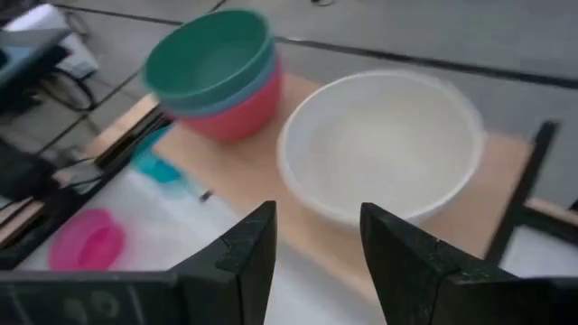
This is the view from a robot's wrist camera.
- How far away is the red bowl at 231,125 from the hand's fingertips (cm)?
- About 23.3 centimeters.
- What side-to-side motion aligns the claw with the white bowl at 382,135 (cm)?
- 7.4 centimeters to the right.
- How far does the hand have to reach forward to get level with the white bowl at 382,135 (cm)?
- About 17.2 centimeters.
